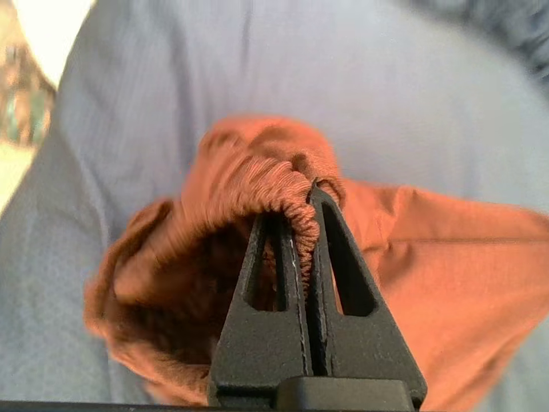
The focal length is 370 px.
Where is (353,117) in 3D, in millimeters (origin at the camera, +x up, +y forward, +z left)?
(139, 587, -124)

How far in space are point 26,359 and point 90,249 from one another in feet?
0.328

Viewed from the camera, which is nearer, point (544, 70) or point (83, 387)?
point (83, 387)

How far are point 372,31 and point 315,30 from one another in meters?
0.137

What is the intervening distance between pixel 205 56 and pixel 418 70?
43.3 centimetres

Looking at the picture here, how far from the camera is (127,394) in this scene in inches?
12.33

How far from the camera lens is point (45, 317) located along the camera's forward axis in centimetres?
30.6

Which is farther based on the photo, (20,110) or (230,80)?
(20,110)

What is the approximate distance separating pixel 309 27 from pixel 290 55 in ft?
0.258

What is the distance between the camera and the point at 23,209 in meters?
0.337

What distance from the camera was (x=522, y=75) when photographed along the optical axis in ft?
3.033

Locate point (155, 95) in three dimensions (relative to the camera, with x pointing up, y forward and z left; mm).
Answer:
(127, 424, 137)

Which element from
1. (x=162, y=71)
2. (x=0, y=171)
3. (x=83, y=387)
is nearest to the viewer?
(x=83, y=387)

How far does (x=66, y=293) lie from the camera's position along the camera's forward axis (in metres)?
0.314

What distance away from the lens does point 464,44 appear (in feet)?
2.716

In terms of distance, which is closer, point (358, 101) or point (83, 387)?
point (83, 387)

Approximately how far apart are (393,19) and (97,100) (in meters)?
0.585

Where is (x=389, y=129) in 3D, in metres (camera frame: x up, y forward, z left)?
(0.126, 0.621, -0.190)

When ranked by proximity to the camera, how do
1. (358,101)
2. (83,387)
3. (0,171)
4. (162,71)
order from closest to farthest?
1. (83,387)
2. (162,71)
3. (358,101)
4. (0,171)

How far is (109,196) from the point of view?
350 mm

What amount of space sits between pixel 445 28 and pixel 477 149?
0.939 ft

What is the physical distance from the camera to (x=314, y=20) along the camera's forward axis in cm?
60.8

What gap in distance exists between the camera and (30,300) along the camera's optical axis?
0.306 meters
